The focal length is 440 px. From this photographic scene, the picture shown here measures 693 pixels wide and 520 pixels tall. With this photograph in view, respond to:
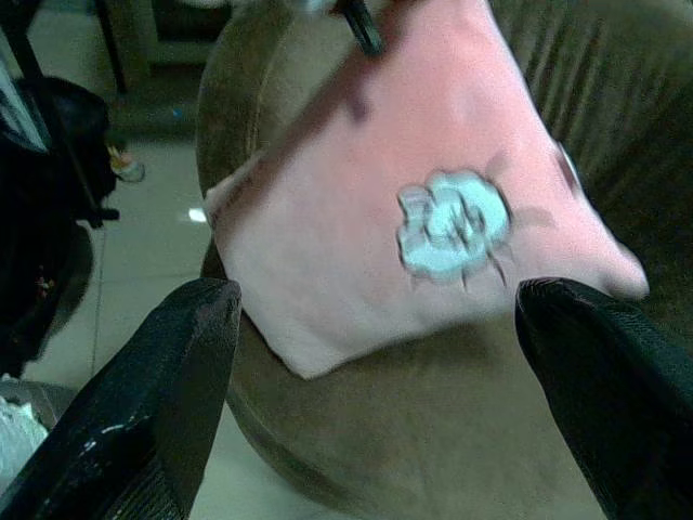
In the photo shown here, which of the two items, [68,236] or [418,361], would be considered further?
[68,236]

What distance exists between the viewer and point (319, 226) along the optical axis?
0.436 m

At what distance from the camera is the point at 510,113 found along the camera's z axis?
13.20 inches

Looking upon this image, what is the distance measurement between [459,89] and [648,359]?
31.3cm

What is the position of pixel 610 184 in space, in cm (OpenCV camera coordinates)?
(40.4, -10.9, 67.1)

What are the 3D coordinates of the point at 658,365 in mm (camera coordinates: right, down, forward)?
(45, 16, 63)

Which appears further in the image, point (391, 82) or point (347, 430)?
point (347, 430)

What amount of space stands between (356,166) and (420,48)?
0.108 m

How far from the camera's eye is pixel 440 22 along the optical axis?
0.332 metres

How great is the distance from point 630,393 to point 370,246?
1.143ft

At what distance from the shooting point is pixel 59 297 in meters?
0.912

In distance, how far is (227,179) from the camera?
55.1cm

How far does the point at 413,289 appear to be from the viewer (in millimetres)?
414

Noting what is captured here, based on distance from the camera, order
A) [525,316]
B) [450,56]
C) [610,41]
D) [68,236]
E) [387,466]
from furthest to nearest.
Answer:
[68,236] > [610,41] > [387,466] > [450,56] > [525,316]

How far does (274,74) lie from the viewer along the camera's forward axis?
21.84 inches

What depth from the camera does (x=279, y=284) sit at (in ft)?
1.639

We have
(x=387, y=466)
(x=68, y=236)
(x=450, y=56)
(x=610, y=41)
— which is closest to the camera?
(x=450, y=56)

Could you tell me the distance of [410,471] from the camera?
465mm

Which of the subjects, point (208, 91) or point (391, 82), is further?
point (208, 91)

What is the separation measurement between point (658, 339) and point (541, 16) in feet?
2.315

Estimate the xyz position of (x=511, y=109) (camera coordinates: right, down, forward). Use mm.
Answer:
(126, -111, 335)

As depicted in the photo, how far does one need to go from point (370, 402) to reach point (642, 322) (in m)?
0.450
